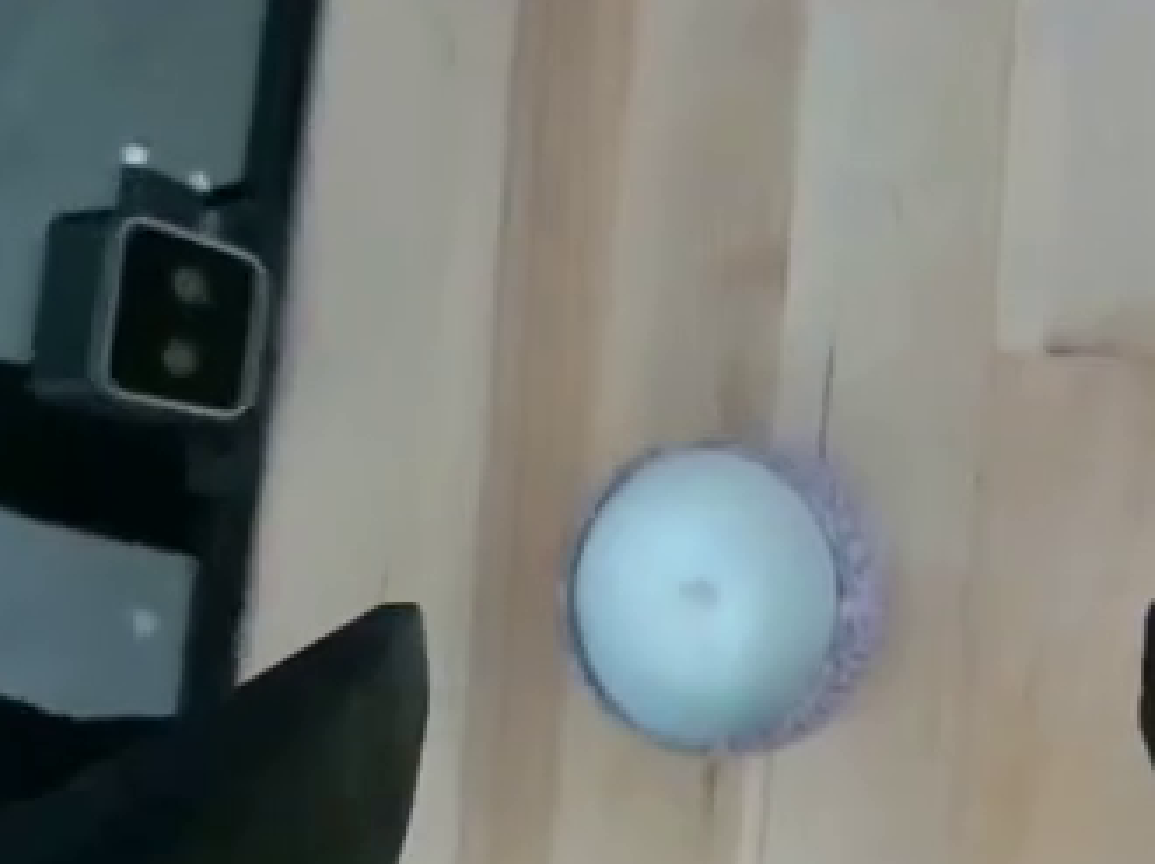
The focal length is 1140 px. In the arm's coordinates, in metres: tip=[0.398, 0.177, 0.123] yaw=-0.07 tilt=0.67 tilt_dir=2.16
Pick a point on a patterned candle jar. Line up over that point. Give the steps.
Patterned candle jar: at (715, 596)
Where the gripper would land: (1042, 660)
Error right in the image ≈ -0.053 m
Error up in the image ≈ 0.012 m
Image right, in the arm's axes = (cos(yaw), sin(yaw)) = (cos(-0.07), sin(-0.07)) = (0.998, -0.070)
Image up, in the arm's axes = (-sin(yaw), cos(yaw)) = (0.070, 0.998)
Move = error right · image right + error up · image up = -0.053 · (0.998, -0.070) + 0.012 · (0.070, 0.998) = (-0.052, 0.016) m
Goal = tip + move = (0.398, 0.177) + (-0.052, 0.016) = (0.346, 0.193) m
Length of the move = √((-0.052)² + 0.016²) = 0.054 m
Lined up already (within 0.02 m)? 0.054 ≥ 0.02, so no
